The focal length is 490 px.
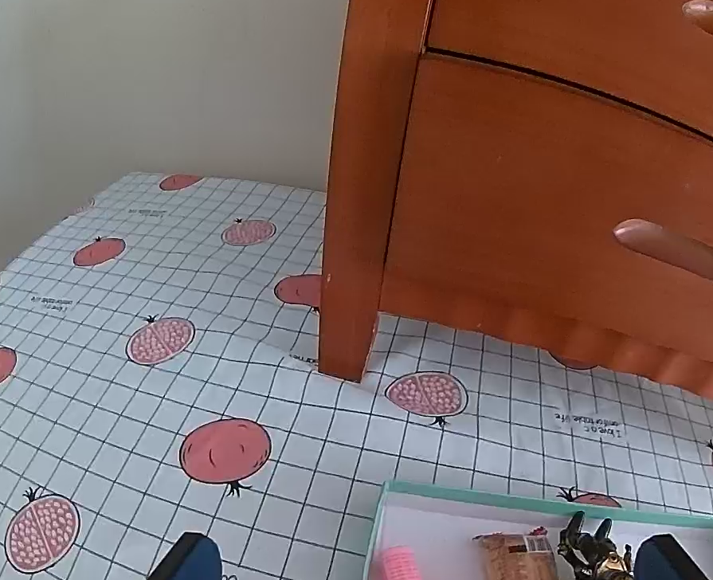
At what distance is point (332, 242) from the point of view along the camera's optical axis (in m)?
0.36

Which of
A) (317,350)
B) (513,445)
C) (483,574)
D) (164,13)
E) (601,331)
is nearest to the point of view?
(483,574)

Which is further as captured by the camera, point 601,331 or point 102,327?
point 102,327

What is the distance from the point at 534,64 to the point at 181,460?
14.55 inches

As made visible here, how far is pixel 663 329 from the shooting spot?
309 millimetres

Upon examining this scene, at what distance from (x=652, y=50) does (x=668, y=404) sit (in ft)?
1.21

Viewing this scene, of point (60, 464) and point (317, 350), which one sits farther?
point (317, 350)

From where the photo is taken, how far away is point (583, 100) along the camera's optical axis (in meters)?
0.25

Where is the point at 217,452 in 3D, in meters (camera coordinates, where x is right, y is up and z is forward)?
(-0.112, -0.122, 0.359)

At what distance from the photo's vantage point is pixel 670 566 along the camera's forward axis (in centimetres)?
7.4

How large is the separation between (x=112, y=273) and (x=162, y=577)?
54.7 cm

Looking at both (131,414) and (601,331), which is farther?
(131,414)

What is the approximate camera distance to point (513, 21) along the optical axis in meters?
0.25

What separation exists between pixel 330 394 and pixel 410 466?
0.316ft

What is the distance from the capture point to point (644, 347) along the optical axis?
326mm

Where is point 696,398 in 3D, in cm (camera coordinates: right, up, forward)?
(37.6, -10.5, 44.1)

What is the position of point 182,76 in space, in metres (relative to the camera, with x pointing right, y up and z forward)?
(-0.289, 0.360, 0.719)

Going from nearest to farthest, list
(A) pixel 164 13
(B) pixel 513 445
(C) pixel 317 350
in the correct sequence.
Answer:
(B) pixel 513 445, (C) pixel 317 350, (A) pixel 164 13

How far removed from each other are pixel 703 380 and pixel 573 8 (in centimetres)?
30.0

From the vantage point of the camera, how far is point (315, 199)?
28.68 inches

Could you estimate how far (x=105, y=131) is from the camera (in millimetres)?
800

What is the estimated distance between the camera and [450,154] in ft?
0.97

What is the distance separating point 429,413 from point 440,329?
4.62 inches
